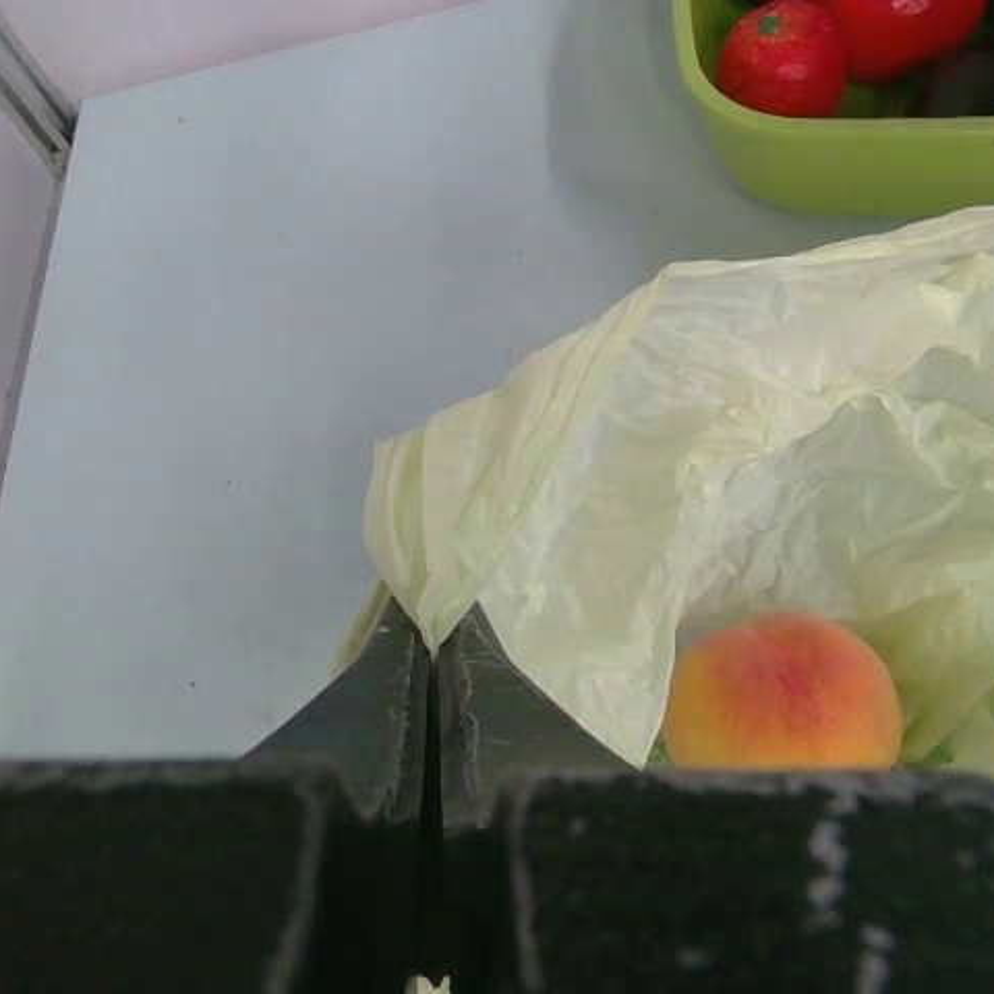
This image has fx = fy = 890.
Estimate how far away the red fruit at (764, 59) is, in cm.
42.3
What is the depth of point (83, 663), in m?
0.447
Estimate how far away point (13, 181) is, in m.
0.628
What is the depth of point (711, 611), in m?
0.339
